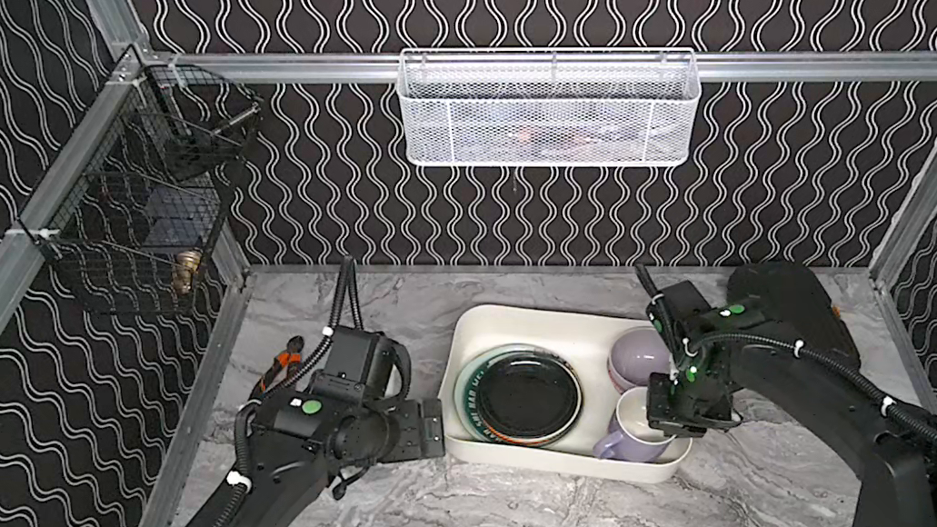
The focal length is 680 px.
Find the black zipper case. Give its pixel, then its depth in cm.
(803, 296), 111.0 cm
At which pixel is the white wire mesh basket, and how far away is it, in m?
(632, 114), 0.963 m
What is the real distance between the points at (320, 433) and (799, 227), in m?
0.962
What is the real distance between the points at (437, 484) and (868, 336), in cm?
75.1
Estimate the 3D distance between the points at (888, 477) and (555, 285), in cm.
78.5
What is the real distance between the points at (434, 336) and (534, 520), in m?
0.364
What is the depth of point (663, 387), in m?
0.838
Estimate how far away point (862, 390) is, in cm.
56.0
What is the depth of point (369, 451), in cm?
68.0
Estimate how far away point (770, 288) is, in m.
1.118
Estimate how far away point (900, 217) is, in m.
1.168
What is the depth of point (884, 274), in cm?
124.0
